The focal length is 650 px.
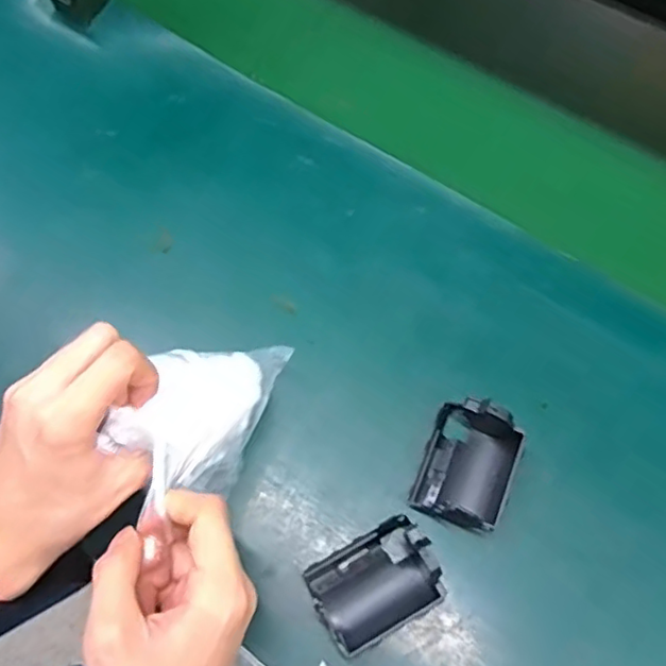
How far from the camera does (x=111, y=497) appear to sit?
34.2 cm

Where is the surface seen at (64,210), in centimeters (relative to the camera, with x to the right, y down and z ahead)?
(-21.3, -9.7, 51.4)

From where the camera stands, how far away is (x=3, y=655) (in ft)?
3.38

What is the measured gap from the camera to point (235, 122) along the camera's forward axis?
52.8 cm

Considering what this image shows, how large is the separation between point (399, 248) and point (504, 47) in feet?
2.73

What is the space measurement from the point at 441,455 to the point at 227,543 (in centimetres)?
15.8

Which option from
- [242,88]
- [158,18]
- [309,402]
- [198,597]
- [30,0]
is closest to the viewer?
[198,597]

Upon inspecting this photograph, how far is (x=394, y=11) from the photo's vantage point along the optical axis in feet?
3.75

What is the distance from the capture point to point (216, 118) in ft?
1.75

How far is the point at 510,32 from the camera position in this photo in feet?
3.69

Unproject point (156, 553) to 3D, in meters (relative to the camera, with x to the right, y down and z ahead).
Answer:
(-0.092, 0.115, 0.339)

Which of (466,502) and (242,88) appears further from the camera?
(242,88)

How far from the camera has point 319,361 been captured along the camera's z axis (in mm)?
453

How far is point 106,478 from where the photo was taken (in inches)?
13.36

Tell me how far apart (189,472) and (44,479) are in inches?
3.09

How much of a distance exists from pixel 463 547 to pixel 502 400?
97mm

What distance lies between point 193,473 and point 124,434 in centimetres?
5.5

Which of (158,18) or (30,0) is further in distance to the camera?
(158,18)

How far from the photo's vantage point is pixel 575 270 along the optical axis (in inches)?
17.54

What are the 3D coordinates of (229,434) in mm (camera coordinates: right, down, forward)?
(-62, 61, 391)

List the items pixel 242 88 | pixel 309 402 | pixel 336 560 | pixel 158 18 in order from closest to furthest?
pixel 336 560, pixel 309 402, pixel 242 88, pixel 158 18

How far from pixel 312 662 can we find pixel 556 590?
0.15m

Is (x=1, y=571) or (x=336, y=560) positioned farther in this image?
(x=336, y=560)
